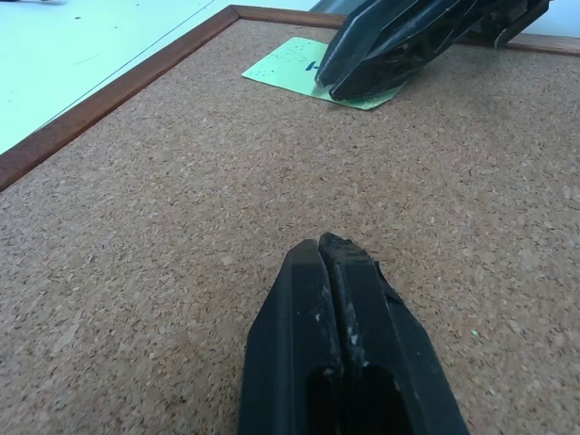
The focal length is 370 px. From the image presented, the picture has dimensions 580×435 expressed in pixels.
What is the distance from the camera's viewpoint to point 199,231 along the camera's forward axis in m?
0.12

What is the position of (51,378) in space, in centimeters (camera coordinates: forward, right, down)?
(8.9, -5.9, 4.0)

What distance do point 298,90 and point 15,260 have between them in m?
0.13

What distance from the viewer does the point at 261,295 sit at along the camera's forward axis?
0.10 metres

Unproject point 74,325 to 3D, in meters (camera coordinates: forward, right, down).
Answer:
(0.099, -0.058, 0.029)

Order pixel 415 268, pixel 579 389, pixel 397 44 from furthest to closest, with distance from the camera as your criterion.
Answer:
pixel 397 44
pixel 415 268
pixel 579 389

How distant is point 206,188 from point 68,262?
49 mm

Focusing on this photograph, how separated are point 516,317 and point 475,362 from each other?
17 mm

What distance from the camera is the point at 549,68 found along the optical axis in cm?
17.5

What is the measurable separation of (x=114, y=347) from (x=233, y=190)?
0.06 metres

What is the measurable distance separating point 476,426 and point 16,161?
0.589ft

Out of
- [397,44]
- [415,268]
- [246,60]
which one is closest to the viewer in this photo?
[415,268]

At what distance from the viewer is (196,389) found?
0.281 ft

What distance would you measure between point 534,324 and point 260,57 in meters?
0.18

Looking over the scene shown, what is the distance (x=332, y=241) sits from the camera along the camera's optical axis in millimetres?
98

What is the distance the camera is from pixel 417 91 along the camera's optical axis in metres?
0.17

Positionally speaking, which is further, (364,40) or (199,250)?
(364,40)

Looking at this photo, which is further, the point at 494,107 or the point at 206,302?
the point at 494,107

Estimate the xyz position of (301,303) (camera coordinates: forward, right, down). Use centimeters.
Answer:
(6.9, 0.2, 1.6)

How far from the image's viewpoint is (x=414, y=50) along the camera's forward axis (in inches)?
5.91

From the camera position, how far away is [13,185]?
0.14m

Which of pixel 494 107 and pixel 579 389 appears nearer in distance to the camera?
pixel 579 389

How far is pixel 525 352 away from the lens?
0.09 metres
